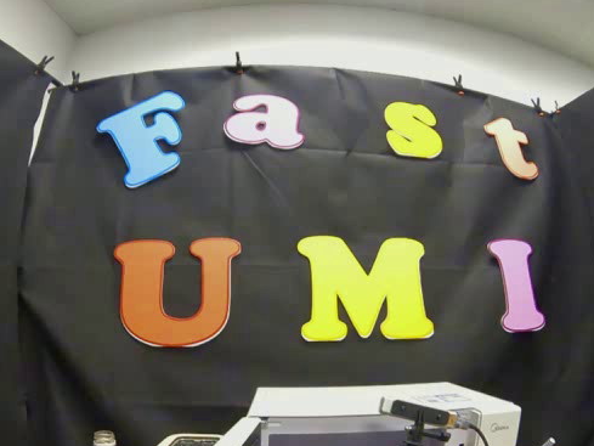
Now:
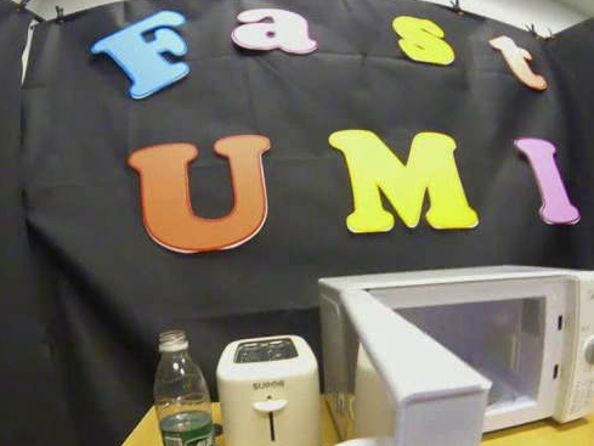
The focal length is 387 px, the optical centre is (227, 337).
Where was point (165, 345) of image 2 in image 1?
[98, 442]
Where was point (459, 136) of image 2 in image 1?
[430, 240]
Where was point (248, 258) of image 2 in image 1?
[208, 355]
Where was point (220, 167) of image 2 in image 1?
[193, 267]
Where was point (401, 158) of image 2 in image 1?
[365, 266]
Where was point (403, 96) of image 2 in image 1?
[380, 197]
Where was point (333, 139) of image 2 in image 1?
[301, 245]
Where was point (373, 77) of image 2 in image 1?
[353, 175]
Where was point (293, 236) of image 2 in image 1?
[251, 338]
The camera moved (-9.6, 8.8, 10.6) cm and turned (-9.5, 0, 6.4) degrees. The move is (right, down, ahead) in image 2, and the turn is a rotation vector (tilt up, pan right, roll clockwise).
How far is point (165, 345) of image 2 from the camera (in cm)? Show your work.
Same point in image 1: (98, 442)
Lens distortion: too large to triangulate
Depth by eye ≈ 39.2 cm
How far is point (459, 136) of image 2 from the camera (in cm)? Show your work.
Same point in image 1: (430, 240)
Lens distortion: too large to triangulate
Depth by eye ≈ 73.1 cm
